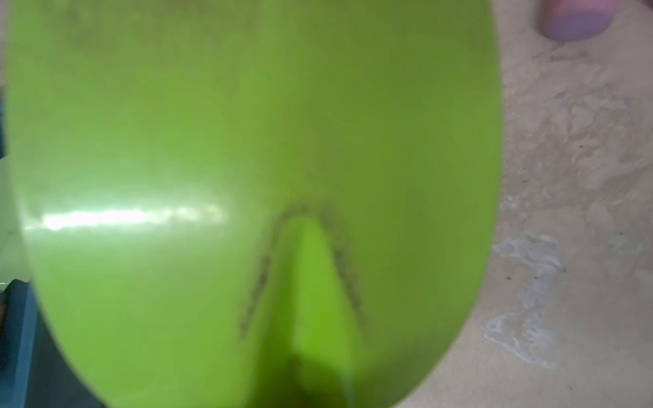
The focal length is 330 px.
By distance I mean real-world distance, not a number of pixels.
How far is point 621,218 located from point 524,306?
5.7 cm

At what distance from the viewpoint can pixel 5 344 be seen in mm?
238

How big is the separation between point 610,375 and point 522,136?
110 mm

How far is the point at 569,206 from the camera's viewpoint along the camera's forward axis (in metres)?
0.174

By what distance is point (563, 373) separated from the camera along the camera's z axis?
16.4 cm

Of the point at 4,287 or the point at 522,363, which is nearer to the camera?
the point at 522,363

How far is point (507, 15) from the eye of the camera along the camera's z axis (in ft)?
0.637

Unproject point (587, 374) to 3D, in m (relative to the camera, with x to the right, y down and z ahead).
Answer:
(0.119, 0.074, 0.162)

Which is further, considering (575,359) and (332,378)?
(575,359)

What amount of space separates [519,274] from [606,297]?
0.115 feet

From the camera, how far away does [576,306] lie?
16.7 cm

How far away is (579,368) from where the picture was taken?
6.41 inches

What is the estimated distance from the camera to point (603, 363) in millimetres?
161

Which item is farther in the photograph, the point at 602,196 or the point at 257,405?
the point at 602,196

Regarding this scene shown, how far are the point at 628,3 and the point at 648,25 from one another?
0.014m

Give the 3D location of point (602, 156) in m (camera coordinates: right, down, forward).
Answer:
(0.132, -0.021, 0.175)

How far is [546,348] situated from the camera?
0.167 m
